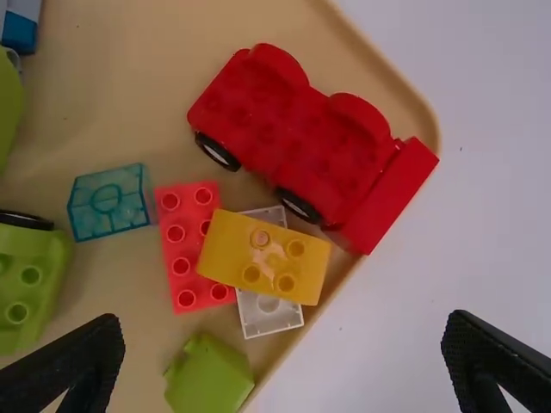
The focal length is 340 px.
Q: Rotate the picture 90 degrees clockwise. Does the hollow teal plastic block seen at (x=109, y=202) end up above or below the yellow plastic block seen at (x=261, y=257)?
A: above
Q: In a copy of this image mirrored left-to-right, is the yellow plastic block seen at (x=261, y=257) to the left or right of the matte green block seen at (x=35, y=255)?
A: left
